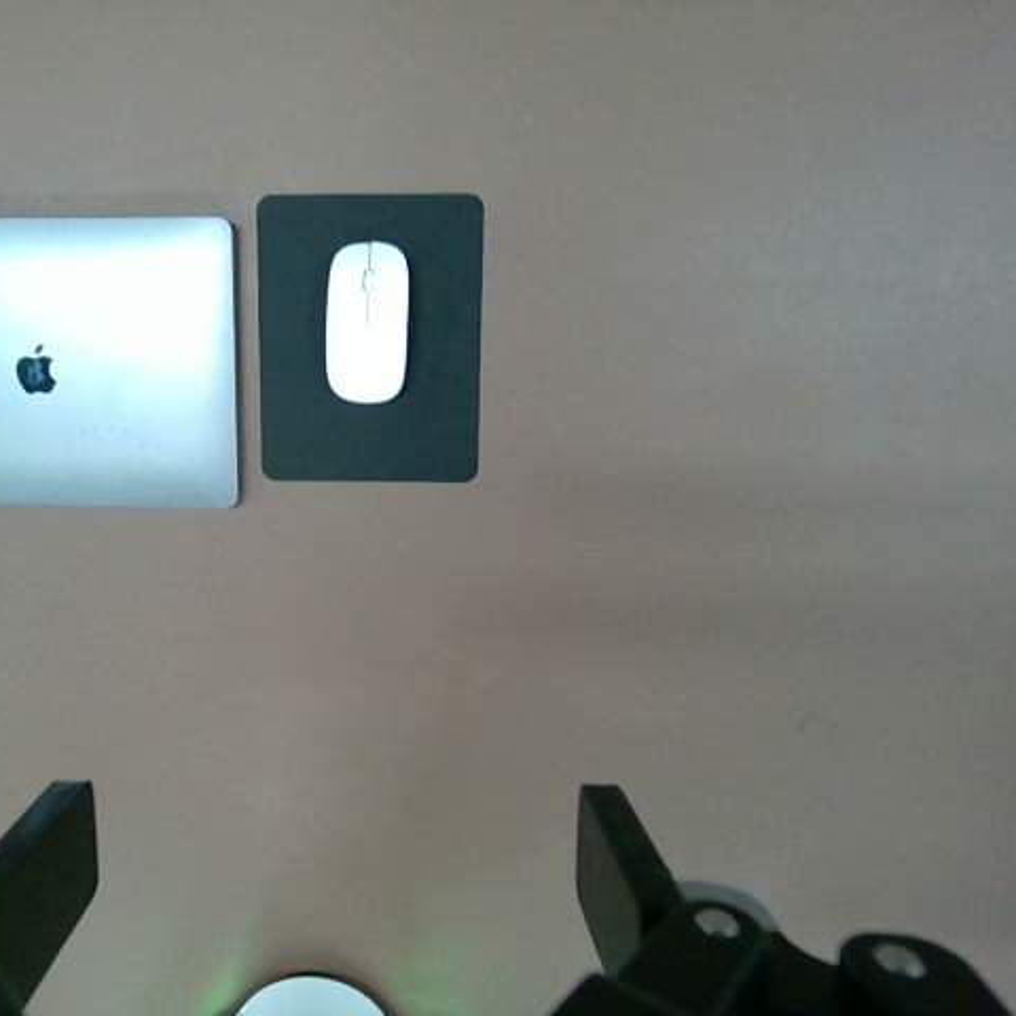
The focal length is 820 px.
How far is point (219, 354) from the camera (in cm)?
60.4
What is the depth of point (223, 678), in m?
0.660
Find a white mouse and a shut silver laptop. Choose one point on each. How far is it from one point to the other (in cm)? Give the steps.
White mouse: pixel (371, 324), depth ≈ 58.9 cm
Shut silver laptop: pixel (32, 360), depth ≈ 61.1 cm
Difference in the image plane ≈ 25.5 cm
Depth difference = 61.1 - 58.9 = 2.2 cm
Distance = sqrt(difference in the image plane^2 + depth difference^2) = sqrt(25.5^2 + 2.2^2) = 25.6 cm
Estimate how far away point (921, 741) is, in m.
0.655
